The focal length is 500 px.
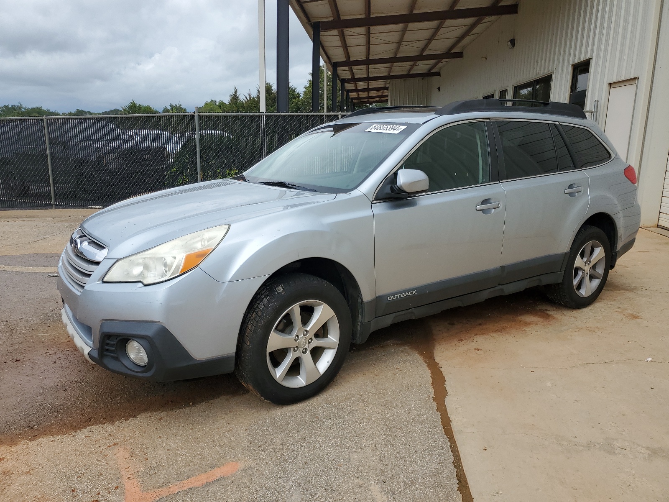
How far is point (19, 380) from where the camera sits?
10.6ft

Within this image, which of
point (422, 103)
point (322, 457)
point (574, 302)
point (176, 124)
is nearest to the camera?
point (322, 457)

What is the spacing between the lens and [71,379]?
3244 millimetres

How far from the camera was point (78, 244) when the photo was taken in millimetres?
3029

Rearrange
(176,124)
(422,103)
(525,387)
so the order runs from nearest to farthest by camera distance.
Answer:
1. (525,387)
2. (176,124)
3. (422,103)

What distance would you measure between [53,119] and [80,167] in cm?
110

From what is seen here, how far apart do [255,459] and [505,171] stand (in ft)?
8.68

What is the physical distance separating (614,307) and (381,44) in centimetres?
1605

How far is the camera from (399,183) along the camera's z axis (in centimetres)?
300

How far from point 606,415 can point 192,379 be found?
2463 millimetres

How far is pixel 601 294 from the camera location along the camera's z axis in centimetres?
485

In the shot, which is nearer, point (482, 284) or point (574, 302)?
point (482, 284)

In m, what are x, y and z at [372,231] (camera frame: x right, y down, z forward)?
(0.23, -0.12, 3.03)

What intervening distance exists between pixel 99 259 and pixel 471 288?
247 cm

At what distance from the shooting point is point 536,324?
13.5 ft

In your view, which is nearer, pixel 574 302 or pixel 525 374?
pixel 525 374

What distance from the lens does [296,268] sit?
298cm

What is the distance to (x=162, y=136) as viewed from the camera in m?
10.3

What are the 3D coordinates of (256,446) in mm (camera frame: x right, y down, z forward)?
(-396, 994, 2531)

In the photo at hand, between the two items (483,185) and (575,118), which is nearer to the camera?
(483,185)

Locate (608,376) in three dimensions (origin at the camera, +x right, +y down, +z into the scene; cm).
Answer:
(177, 81, 321)

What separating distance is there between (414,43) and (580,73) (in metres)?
9.31

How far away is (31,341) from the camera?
385cm
